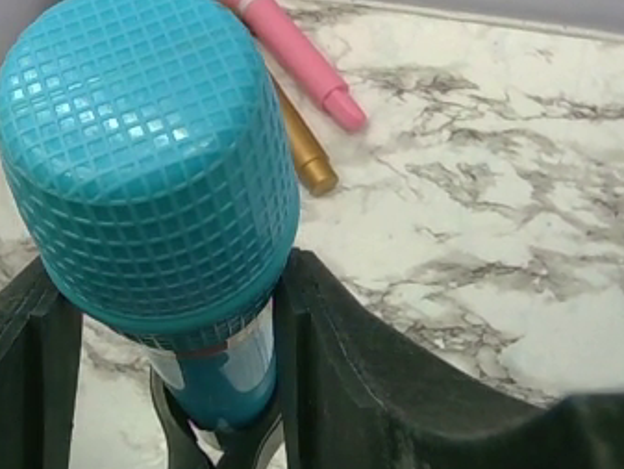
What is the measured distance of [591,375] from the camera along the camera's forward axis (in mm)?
535

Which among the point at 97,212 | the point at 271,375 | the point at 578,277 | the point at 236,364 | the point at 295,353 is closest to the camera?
the point at 97,212

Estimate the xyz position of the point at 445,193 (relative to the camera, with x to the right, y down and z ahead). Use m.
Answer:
(0.106, -0.034, 0.609)

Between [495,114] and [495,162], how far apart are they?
0.158ft

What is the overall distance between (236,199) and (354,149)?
548 mm

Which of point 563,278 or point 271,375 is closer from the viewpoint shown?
point 271,375

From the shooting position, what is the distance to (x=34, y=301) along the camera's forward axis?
108 mm

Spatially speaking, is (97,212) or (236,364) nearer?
(97,212)

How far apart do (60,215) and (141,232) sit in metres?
0.011

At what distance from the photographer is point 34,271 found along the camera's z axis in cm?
12.4

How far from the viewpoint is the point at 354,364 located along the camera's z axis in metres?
0.089

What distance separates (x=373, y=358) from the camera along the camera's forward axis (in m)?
0.091

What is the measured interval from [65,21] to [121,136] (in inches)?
0.81

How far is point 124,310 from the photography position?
10.6 cm

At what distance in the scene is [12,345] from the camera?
0.300 ft

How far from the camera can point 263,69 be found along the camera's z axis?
94 mm

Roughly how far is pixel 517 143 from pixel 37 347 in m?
0.564

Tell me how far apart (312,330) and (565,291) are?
1.623 ft

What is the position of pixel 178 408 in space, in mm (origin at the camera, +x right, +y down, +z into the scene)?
(-39, 50, 213)

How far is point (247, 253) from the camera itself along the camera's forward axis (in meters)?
0.106

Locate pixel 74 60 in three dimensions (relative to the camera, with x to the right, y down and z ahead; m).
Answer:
(-0.030, -0.022, 0.089)

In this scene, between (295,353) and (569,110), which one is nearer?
(295,353)

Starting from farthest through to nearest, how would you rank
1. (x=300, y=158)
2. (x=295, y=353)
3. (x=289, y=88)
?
(x=289, y=88)
(x=300, y=158)
(x=295, y=353)
